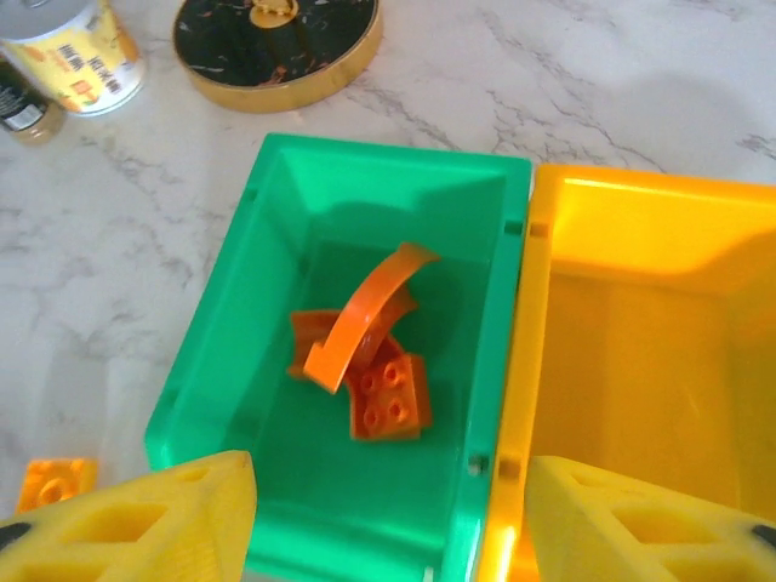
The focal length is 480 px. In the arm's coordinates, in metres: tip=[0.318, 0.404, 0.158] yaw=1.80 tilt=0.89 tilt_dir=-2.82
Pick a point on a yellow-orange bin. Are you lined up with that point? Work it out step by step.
Yellow-orange bin: at (643, 315)
Going straight down, the gripper lands at: (426, 508)
Offset right in the image: about 0.113 m
Offset up in the image: about 0.089 m
Image right, in the arm's axes = (cos(yaw), sin(yaw)) = (cos(1.80), sin(1.80)) = (-0.227, 0.974)
Image up, in the arm's axes = (-sin(yaw), cos(yaw)) = (-0.974, -0.227)
Move = offset right * image right + offset up * image up = 0.113 * (-0.227, 0.974) + 0.089 * (-0.974, -0.227) = (-0.112, 0.090) m
New position = tip + move = (0.318, 0.404) + (-0.112, 0.090) = (0.206, 0.494) m
Length of the move = sqrt((-0.112)^2 + 0.090^2) = 0.144 m
Lined up (within 0.02 m)? 0.144 >= 0.02, so no
